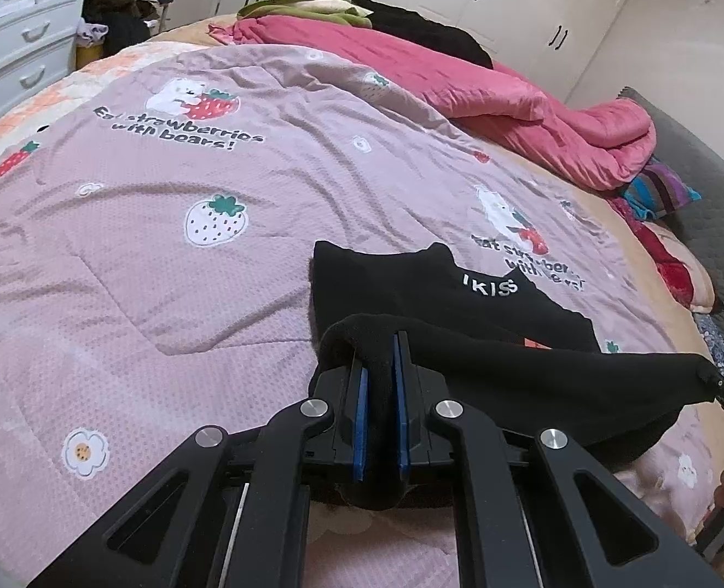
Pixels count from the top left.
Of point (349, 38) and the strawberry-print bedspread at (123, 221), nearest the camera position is the strawberry-print bedspread at (123, 221).
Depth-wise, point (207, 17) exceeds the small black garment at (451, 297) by 177.5 centimeters.
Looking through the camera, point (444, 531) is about 19.6 centimeters away.
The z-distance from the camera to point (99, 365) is 17.9 centimeters.
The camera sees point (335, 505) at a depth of 18.8 centimeters.
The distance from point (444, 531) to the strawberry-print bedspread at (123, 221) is 37.0 centimeters.
